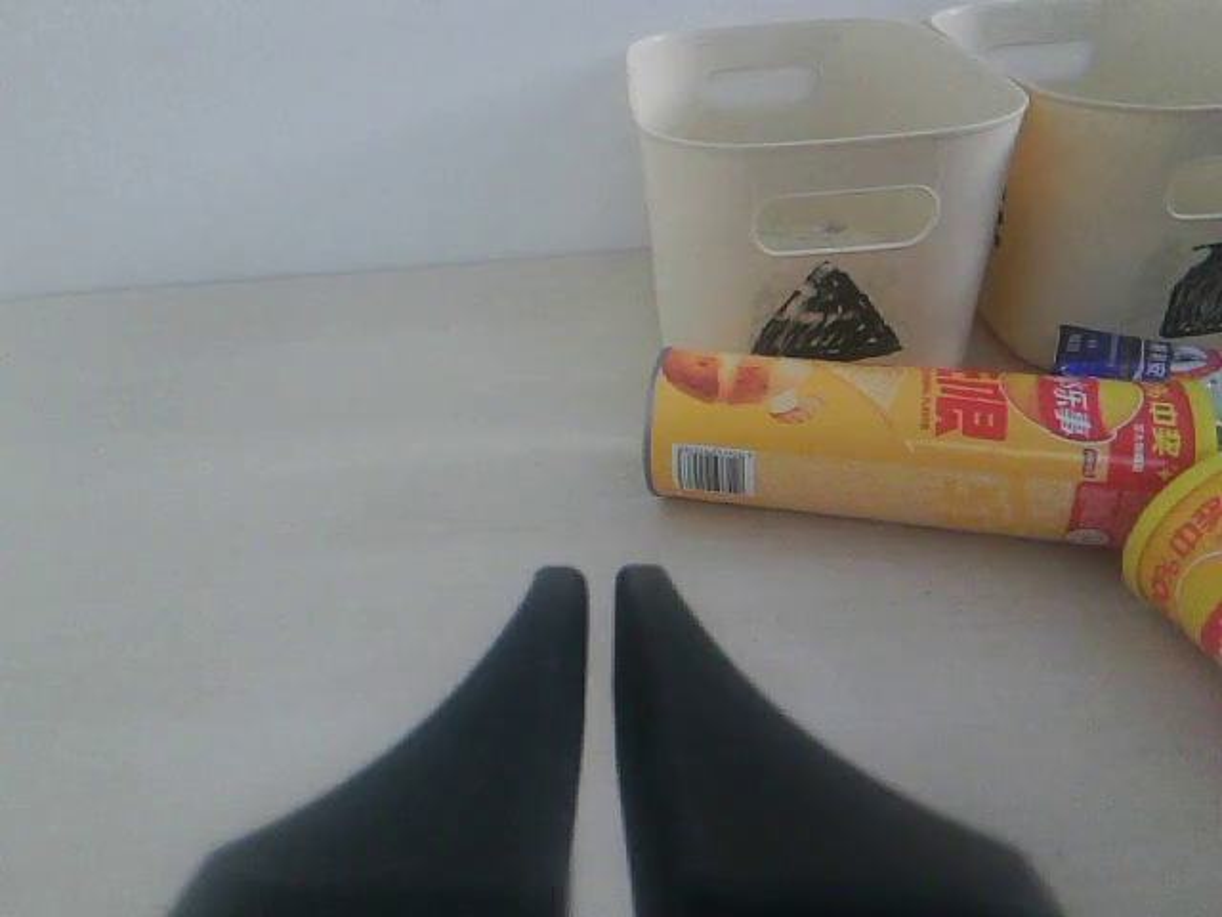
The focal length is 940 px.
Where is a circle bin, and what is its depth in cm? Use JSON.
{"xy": [825, 157], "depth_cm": 40.7}
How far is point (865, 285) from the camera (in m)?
0.45
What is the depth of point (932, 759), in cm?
32.1
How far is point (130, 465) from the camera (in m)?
0.51
